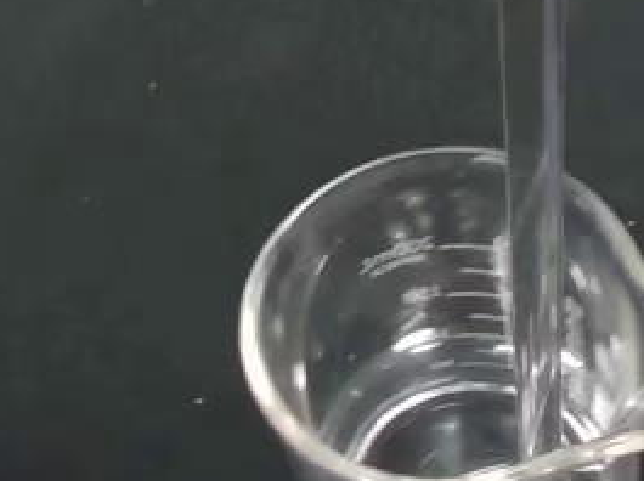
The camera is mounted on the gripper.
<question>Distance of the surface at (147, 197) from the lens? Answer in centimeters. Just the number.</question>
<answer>39.5</answer>
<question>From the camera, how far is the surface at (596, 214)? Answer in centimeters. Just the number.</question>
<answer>25.4</answer>
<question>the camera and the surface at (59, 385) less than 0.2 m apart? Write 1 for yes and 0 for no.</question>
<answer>0</answer>
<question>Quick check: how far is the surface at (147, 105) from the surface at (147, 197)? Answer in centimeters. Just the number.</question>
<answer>3.2</answer>
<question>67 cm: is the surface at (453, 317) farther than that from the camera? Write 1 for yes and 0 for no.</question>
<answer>0</answer>
